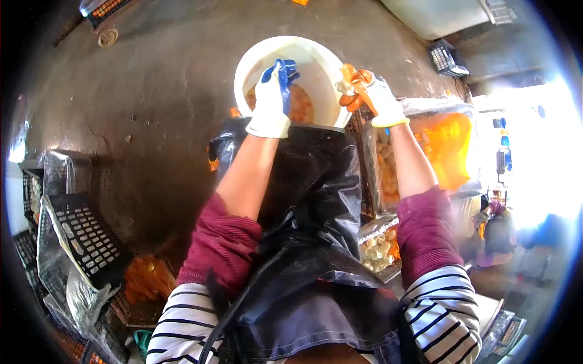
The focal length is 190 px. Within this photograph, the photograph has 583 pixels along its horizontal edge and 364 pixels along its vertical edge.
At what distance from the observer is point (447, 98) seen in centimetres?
120.9

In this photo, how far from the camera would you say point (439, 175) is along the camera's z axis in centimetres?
62.4

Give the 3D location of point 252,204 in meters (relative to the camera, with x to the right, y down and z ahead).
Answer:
(-0.060, 0.041, 0.276)

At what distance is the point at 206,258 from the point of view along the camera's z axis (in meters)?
0.190

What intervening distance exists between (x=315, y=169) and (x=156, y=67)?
2.956 feet

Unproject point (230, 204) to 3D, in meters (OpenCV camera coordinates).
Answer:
(-0.088, 0.039, 0.256)

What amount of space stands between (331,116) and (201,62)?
62.0cm

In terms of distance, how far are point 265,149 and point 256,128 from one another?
36 mm

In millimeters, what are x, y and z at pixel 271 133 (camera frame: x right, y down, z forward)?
(-33, -67, 282)

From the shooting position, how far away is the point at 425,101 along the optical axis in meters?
0.495

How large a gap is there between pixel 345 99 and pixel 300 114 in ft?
1.225

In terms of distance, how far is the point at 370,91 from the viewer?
0.301m

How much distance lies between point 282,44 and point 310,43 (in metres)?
0.082

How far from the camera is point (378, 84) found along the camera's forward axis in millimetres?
289

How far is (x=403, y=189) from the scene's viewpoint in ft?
0.991

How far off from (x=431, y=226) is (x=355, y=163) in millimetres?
202

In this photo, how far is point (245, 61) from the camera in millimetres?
394

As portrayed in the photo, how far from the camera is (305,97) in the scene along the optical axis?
2.342 feet
